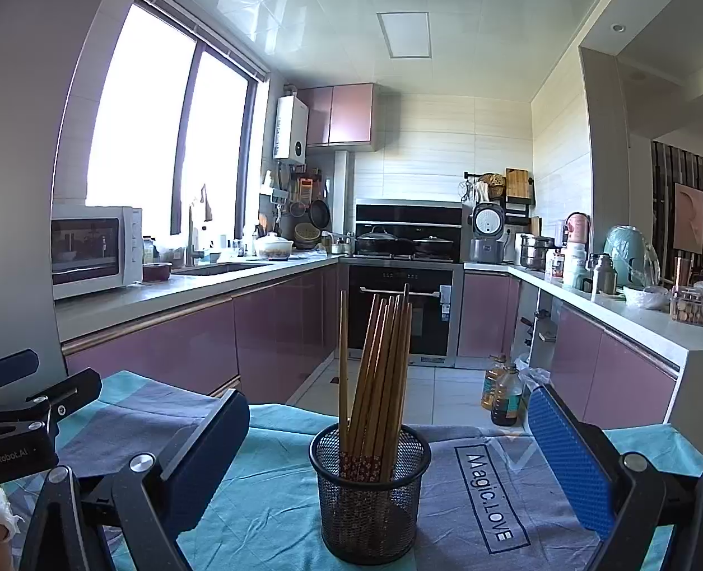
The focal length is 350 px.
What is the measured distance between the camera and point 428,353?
93.62 inches

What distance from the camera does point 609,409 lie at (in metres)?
0.689

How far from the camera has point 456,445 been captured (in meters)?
0.354

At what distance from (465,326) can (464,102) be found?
1873 millimetres

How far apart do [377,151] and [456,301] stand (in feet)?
4.699

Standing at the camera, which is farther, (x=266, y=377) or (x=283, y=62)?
(x=283, y=62)

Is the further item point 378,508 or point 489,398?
point 489,398

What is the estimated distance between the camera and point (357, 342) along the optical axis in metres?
2.495

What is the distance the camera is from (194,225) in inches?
61.94

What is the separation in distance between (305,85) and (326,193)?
38.51 inches

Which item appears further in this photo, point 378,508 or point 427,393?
point 427,393

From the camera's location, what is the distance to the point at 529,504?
9.56 inches

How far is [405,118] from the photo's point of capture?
8.750 ft

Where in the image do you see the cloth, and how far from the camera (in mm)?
[271,524], 240 mm

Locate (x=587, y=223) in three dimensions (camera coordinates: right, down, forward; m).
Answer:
(1.183, -0.332, 1.431)

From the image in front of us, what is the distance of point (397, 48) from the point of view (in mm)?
1879

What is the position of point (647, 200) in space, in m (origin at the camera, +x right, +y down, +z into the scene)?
(2.633, -0.815, 2.188)

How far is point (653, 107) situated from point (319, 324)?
3149 mm
